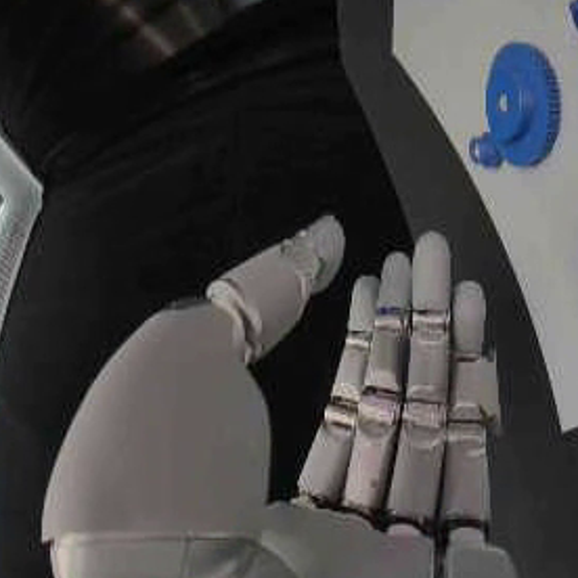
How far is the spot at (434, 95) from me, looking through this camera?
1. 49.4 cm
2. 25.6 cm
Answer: 2
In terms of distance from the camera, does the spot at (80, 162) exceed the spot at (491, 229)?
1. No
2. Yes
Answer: 2
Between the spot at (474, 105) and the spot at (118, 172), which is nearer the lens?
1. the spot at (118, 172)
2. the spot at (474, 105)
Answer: 2
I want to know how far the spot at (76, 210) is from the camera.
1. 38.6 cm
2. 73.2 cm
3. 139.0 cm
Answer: 3
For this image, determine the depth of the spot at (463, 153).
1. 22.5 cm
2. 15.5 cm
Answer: 1
